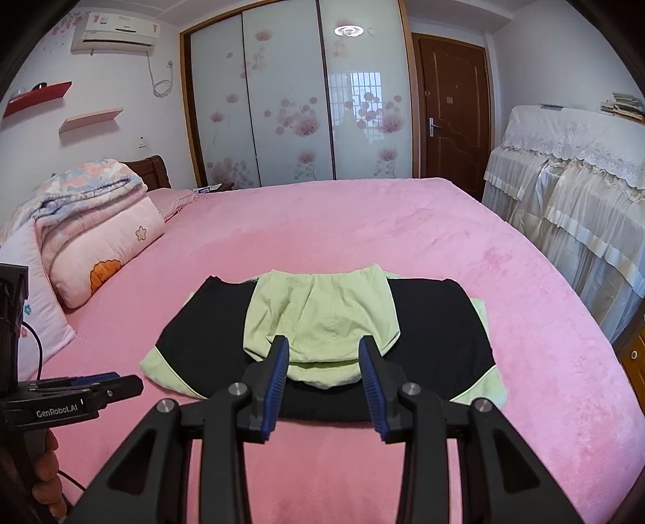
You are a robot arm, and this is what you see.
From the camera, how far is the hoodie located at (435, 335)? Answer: 352 mm
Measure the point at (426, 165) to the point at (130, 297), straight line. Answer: 2777 mm
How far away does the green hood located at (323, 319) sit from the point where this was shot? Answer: 397 mm
